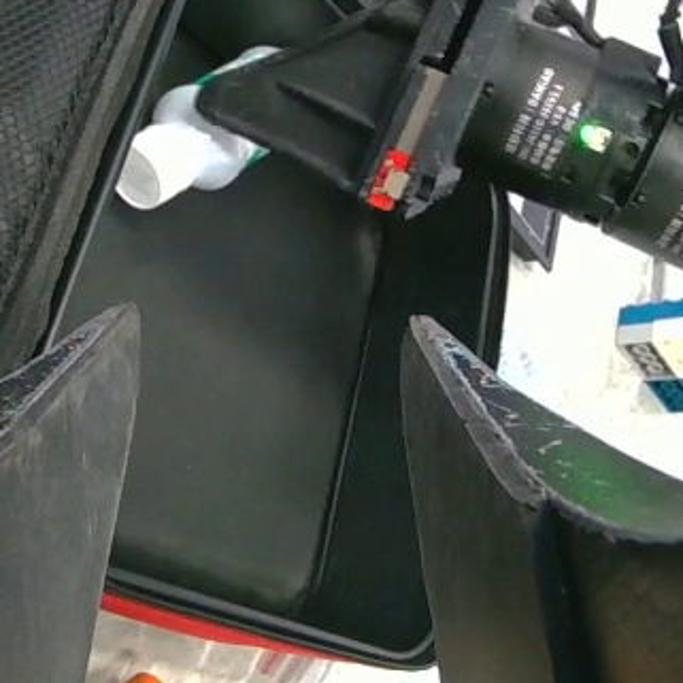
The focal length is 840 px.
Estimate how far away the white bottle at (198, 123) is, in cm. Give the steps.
True size ≈ 4.4 cm
Edges: (180, 89), (228, 181)
Apparent size = √((228 − 180)² + (181 − 89)²) = 104 px
Depth = focal length × true size ÷ apparent size = 840 × 4.4 ÷ 104 = 35.5 cm
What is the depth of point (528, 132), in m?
0.271
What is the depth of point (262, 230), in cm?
41.7
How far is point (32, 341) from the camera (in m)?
0.223
